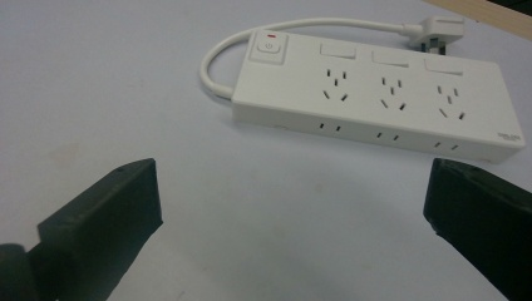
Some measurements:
The strip @ (x=378, y=94) to the plug @ (x=441, y=28), how far?
Options: 9.9 cm | 4.5 cm
9.9 cm
Could you tell me how long the strip @ (x=378, y=94) is in the real world?
Options: 49.2 cm | 24.8 cm
24.8 cm
